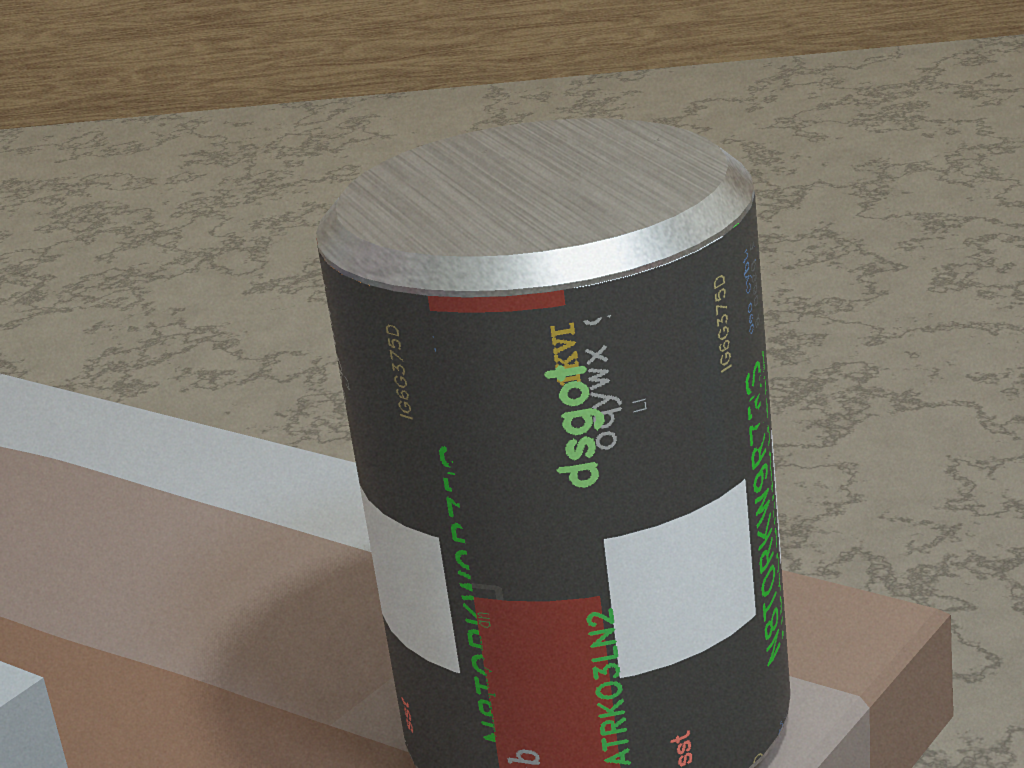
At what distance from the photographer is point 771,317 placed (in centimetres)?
251.5

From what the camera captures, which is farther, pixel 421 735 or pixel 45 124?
pixel 45 124

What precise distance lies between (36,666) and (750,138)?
2861mm

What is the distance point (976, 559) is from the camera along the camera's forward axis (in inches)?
75.45

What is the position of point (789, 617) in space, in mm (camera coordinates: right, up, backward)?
(57, -48, -390)

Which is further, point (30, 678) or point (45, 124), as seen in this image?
point (45, 124)

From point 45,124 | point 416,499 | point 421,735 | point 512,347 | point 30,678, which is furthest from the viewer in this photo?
point 45,124

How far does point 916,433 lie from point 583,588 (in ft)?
6.292

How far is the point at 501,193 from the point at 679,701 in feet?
0.299

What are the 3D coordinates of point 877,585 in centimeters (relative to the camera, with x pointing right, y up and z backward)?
(36.5, -20.1, -189.5)

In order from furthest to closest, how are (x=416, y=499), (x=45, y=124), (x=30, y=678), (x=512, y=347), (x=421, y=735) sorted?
(x=45, y=124), (x=421, y=735), (x=416, y=499), (x=512, y=347), (x=30, y=678)

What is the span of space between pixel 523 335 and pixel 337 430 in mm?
2087

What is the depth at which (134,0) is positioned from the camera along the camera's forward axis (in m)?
3.657

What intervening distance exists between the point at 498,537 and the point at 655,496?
0.026m

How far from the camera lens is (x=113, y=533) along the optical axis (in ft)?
1.504

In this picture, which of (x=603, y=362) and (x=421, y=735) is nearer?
(x=603, y=362)

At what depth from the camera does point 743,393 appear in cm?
31.4

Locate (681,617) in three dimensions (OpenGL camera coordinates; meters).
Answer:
(0.028, -0.039, -0.317)

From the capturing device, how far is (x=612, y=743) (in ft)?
1.059

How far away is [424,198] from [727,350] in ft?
0.186

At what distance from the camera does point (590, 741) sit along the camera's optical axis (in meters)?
0.322

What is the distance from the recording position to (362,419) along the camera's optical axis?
317 millimetres

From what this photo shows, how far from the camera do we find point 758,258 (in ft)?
1.043
